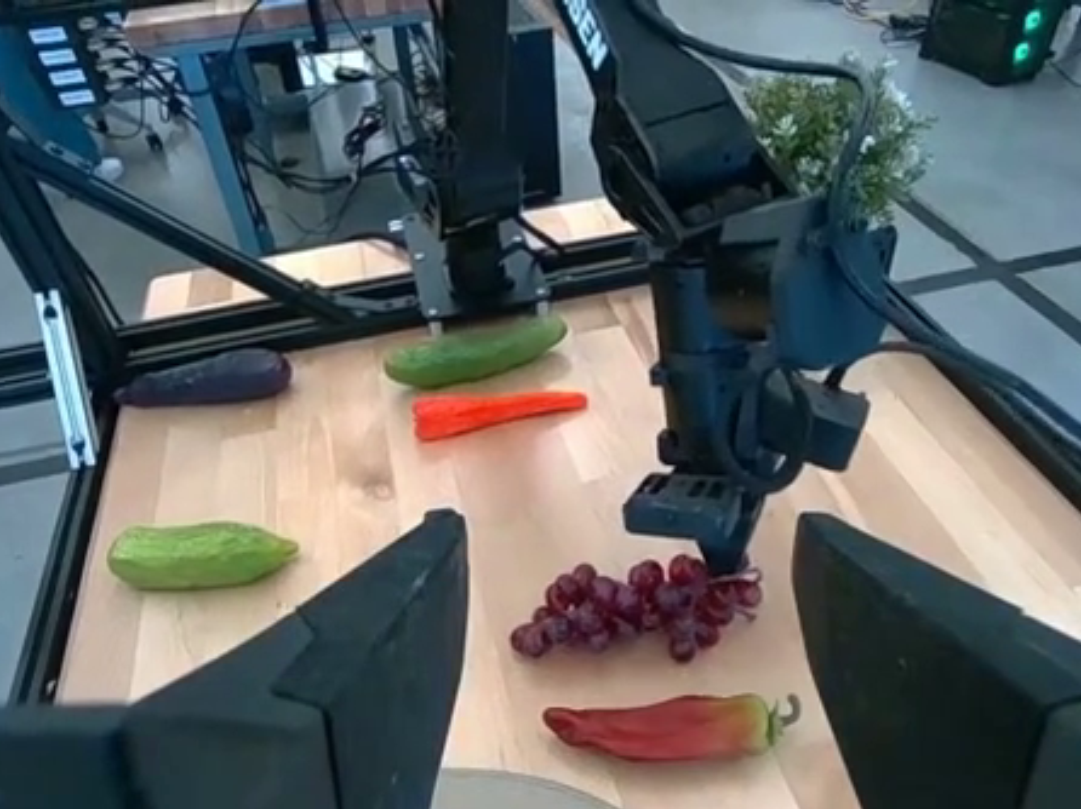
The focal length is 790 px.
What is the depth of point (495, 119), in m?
0.641
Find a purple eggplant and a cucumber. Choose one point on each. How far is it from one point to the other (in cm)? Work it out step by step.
Purple eggplant: at (238, 376), depth ≈ 69.2 cm
Cucumber: at (468, 354), depth ≈ 69.9 cm
Difference across the image ≈ 20.4 cm
Depth difference = 69.9 − 69.2 = 0.7 cm
Total distance = √(difference across the image² + depth difference²) = √(20.4² + 0.7²) = 20.4 cm
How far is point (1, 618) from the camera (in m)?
1.504
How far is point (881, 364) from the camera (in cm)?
69.5
